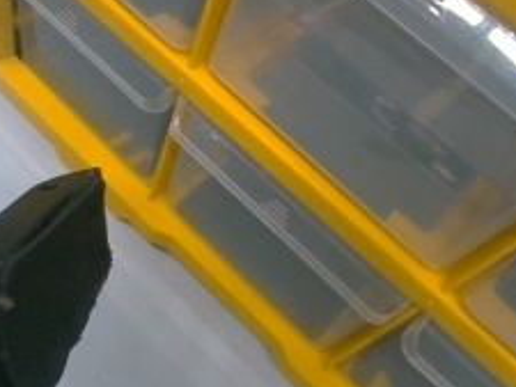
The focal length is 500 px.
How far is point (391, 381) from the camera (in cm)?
21.8
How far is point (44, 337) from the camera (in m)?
0.07
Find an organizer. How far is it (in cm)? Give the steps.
Position in the image: (209, 195)
Edges: (179, 157), (365, 324)
Size in the image = sqrt((365 - 179)^2 + (324 - 157)^2) = 250 px
True size ≈ 11.0 cm
Distance from the camera = focal length * true size / size in the image = 500 * 11.0 / 250 = 22.0 cm
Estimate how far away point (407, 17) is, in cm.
12.2
